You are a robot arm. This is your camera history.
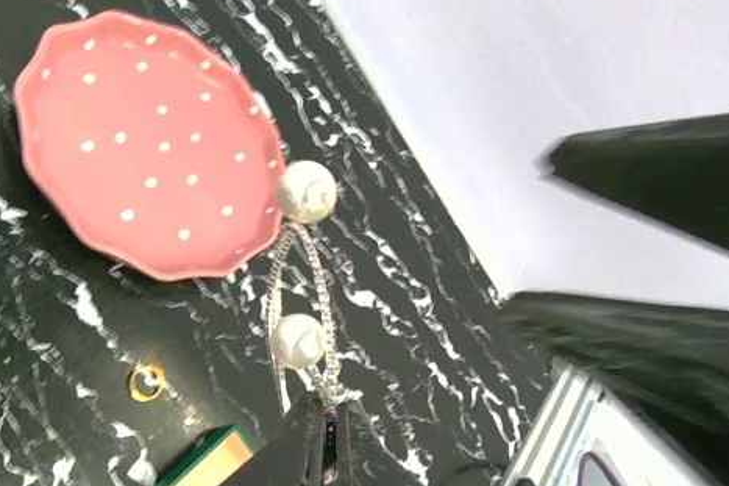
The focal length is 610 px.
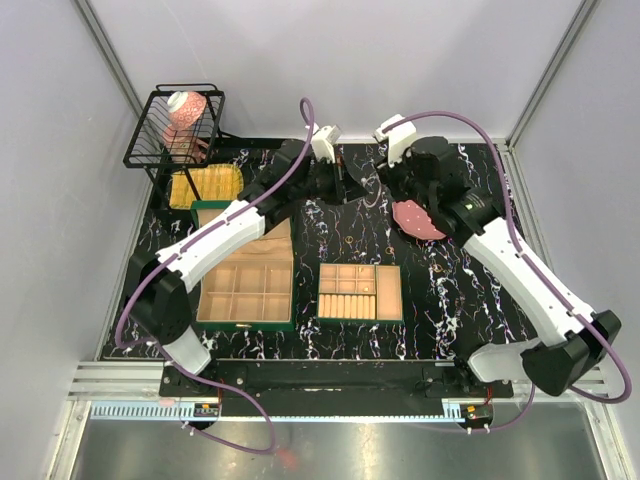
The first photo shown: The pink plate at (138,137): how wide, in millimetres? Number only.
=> 194
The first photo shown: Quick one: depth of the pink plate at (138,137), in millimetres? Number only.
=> 423
